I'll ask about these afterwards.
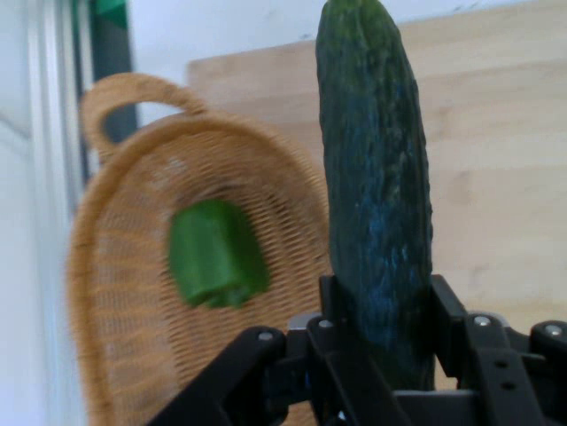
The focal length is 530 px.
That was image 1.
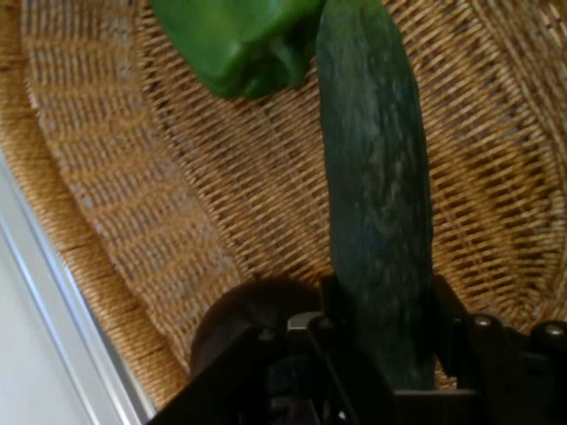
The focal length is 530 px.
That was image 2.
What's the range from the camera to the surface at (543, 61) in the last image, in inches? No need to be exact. 9 inches
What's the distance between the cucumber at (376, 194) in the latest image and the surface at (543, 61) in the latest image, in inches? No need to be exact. 5 inches
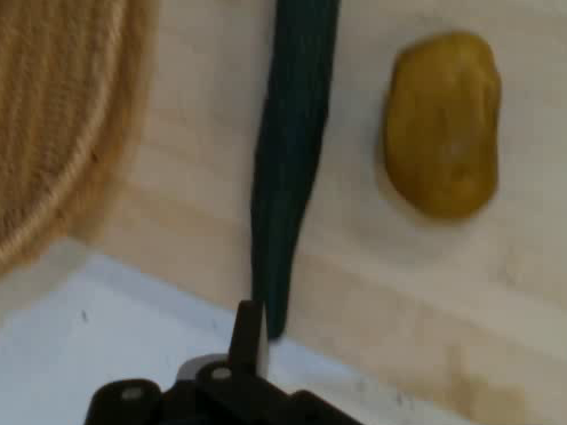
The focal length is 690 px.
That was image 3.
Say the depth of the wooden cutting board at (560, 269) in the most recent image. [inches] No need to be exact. 14 inches
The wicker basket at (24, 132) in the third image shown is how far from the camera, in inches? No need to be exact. 17 inches
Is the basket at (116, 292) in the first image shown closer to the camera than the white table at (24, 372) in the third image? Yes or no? no
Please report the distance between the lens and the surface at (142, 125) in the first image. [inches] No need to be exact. 21 inches
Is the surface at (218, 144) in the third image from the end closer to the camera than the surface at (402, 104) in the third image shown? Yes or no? no
